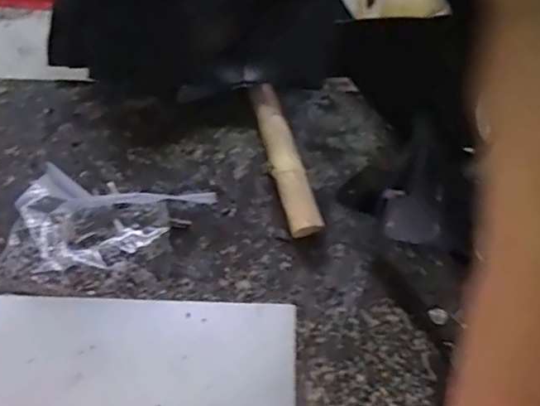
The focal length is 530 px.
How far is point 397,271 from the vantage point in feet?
1.374

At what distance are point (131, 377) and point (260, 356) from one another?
8.4 centimetres

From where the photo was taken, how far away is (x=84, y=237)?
0.396m

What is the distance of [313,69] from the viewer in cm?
48.9

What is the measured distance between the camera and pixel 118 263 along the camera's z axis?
386 millimetres

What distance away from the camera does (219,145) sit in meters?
0.468

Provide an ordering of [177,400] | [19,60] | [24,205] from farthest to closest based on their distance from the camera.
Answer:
[19,60] > [24,205] > [177,400]

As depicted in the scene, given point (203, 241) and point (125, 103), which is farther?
point (125, 103)

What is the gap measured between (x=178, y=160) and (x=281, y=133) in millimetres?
92

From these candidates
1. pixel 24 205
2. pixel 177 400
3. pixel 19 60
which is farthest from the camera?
pixel 19 60

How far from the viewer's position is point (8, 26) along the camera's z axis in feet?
1.830

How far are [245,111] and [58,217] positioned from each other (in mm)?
180

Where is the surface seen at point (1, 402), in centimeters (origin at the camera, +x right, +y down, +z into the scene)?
(-16.9, 12.5, 34.0)

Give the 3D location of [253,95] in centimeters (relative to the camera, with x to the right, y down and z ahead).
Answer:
(-1.4, -9.4, 47.0)

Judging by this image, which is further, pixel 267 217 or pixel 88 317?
pixel 267 217

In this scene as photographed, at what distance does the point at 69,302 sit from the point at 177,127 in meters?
0.179

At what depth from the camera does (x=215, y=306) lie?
0.374 m

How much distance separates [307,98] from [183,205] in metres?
0.154

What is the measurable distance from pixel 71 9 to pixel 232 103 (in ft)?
0.529

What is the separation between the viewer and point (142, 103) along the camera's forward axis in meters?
0.483

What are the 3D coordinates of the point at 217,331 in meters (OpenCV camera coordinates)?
(-0.036, 0.088, 0.367)

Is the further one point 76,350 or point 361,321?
point 361,321

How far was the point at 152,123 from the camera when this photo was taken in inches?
18.71
